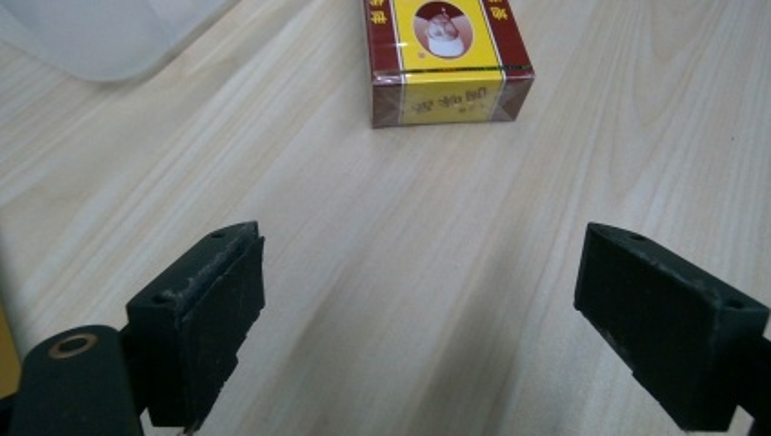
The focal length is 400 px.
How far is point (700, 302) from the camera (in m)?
0.064
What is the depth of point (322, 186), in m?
0.147
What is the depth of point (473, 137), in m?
0.157
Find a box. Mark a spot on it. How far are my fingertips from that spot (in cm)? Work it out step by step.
Where the fingertips would meet: pixel (419, 244), depth ≈ 11.4 cm
Box: pixel (451, 68), depth ≈ 14.0 cm
Ahead = object depth - fingertip depth = 14.0 - 11.4 = 2.6 cm
Right of the fingertips ≈ 1.4 cm
Down from the fingertips ≈ -6.1 cm
Straight-line distance = √(ahead² + right² + down²) = √(2.6² + 1.4² + (-6.1)²) = 6.8 cm
